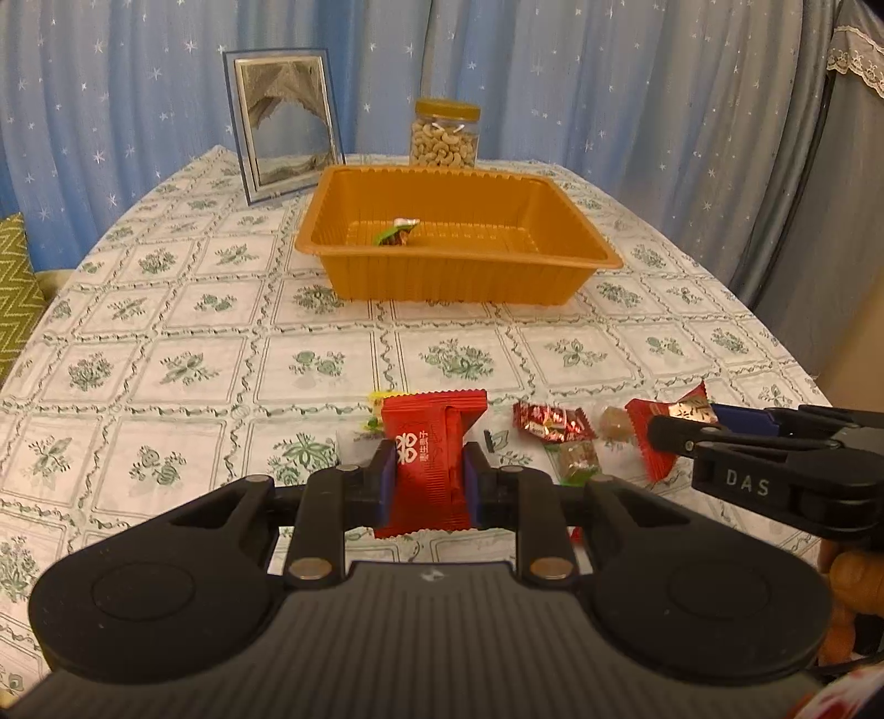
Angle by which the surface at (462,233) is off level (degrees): 4 degrees
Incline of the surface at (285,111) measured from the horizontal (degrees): 73 degrees
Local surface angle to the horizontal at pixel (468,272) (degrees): 70 degrees
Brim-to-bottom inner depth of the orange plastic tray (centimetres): 6 centimeters
